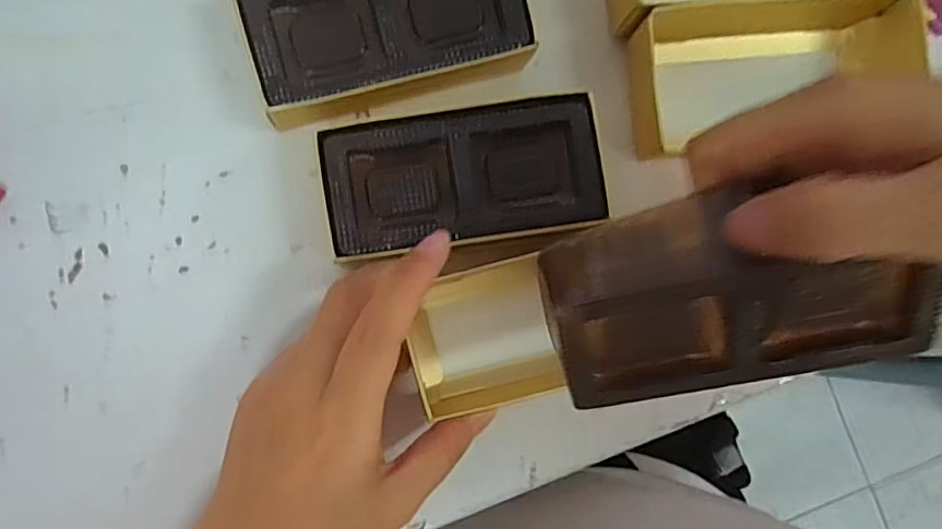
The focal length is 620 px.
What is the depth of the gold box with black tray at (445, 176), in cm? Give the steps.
Endpoints: (323, 197), (599, 158)
Actual span ≈ 11.9 cm
Apparent span = sqrt((599 - 323)^2 + (197 - 158)^2) = 279 px
Depth = focal length * actual span / apparent span = 620 * 11.9 / 279 = 26.4 cm
